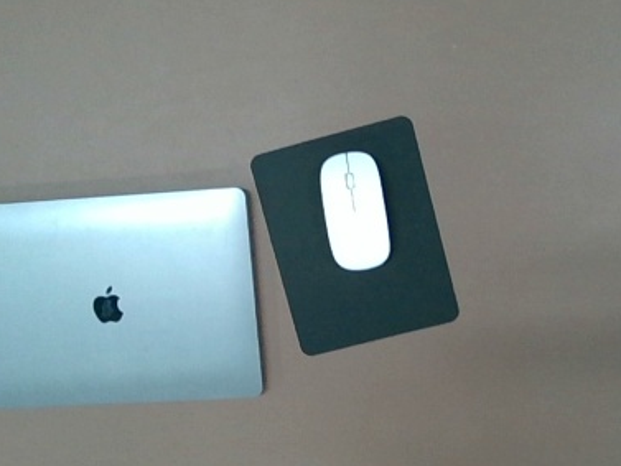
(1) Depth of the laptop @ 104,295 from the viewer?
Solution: 66.1 centimeters
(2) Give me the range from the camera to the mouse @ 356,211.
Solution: 61.1 centimeters
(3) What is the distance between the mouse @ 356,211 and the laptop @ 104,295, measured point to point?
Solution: 27.0 centimeters
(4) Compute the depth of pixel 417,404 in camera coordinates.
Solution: 63.7 centimeters
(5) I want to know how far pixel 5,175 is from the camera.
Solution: 67.4 centimeters
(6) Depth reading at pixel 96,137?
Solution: 66.0 centimeters
